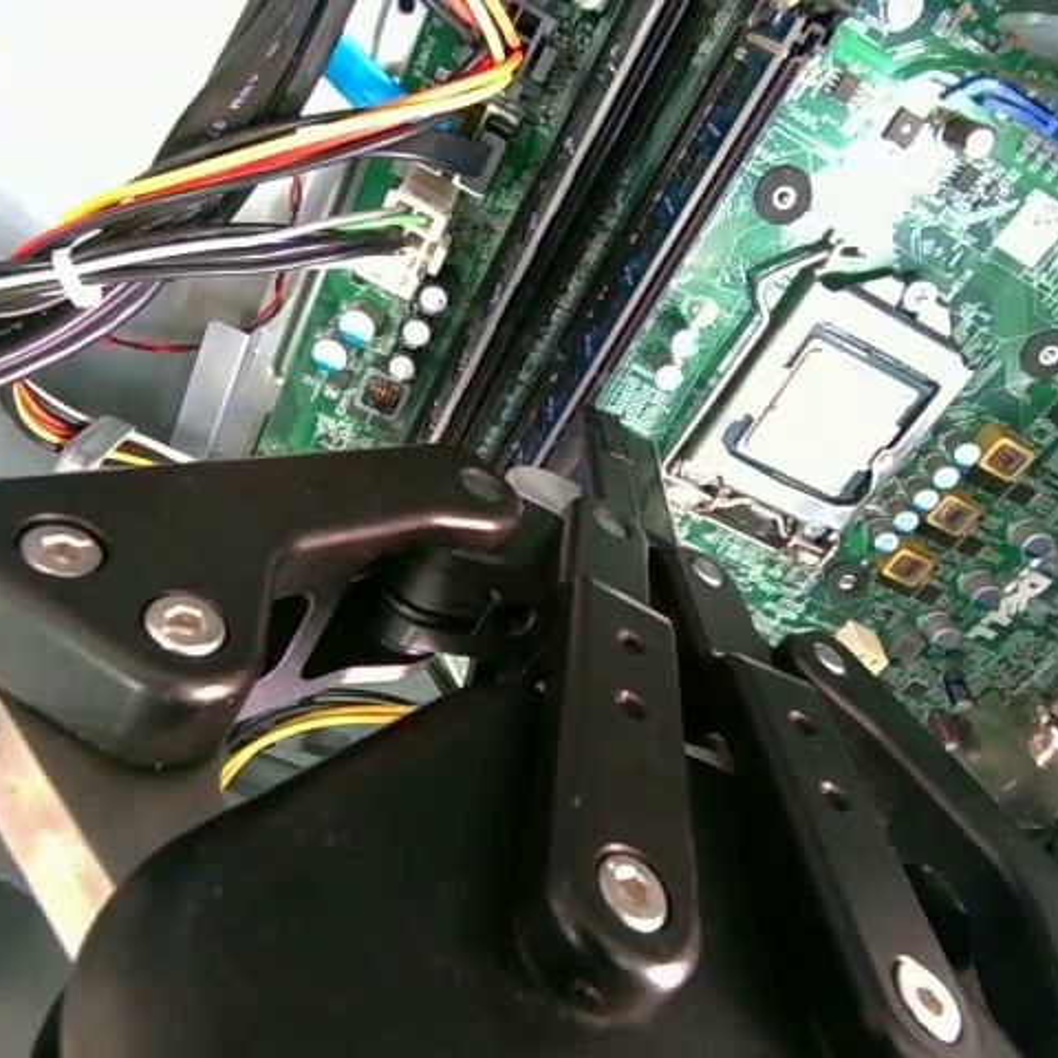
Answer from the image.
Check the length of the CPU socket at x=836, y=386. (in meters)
0.070m
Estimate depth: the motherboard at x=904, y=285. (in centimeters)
19.1cm
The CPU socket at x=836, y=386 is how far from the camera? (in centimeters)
20.2cm
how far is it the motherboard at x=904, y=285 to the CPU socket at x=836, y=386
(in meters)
0.026m
